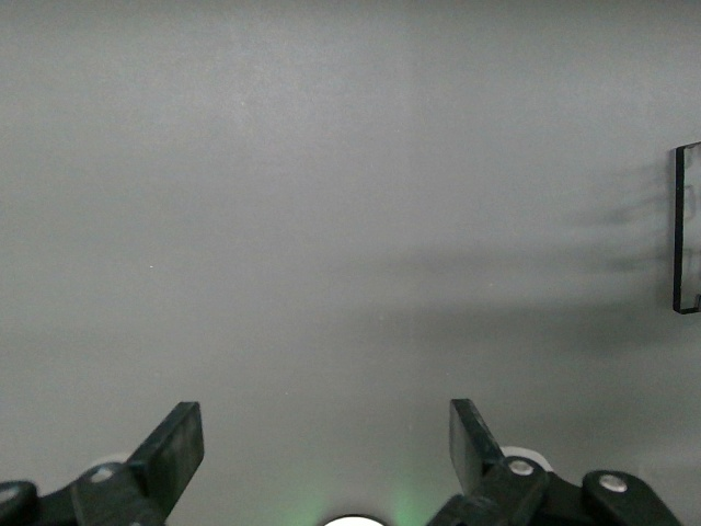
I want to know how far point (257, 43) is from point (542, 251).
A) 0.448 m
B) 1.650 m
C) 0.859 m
A
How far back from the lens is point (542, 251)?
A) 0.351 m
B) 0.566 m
B
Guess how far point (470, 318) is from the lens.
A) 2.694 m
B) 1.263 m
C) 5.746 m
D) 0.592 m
D
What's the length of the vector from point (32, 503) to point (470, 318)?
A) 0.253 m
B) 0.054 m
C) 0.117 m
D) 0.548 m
D
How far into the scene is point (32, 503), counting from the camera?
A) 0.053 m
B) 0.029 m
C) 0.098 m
C
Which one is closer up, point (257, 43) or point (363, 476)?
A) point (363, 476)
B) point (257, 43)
B
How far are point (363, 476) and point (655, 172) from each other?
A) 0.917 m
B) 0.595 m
B
